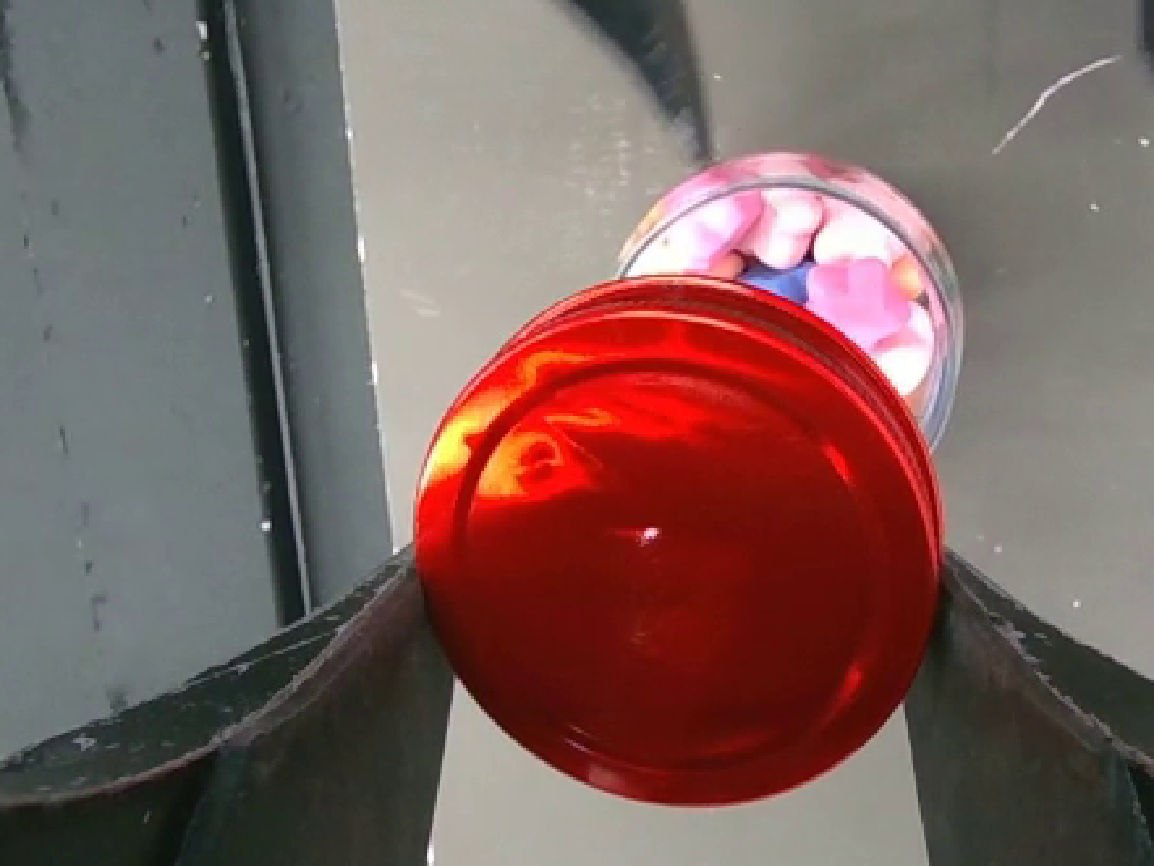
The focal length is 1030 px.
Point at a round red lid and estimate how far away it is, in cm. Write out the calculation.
Position in the image: (679, 542)
Edge pixels: (498, 355), (874, 731)
Size in pixels = sqrt((874 - 498)^2 + (731 - 355)^2) = 532 px
Physical size: about 6.1 cm
Distance = focal length * physical size / size in pixels = 1030 * 6.1 / 532 = 11.8 cm
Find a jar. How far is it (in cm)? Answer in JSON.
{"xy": [880, 299], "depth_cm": 22.0}
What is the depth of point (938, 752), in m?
0.123
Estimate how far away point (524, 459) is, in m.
0.119
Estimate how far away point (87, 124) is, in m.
0.300
